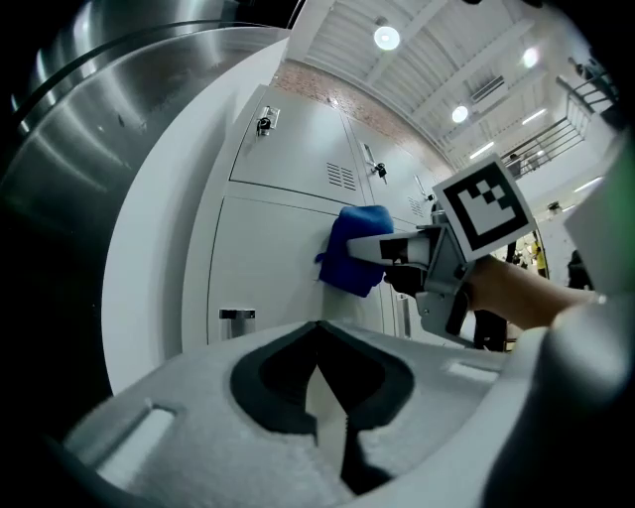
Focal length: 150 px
- For this image, is the cloth at pixel (347, 273) less than 10cm away from the camera? True or false?
- False
- If I'm looking through this camera, how far away is the door at pixel (267, 259)? Round it.
- 19cm from the camera.
- Quick one: depth of point (301, 205)? Round it.
- The depth is 24cm.
- What's farther from the viewpoint: point (273, 272) or point (258, 177)?
- Point (258, 177), by depth.
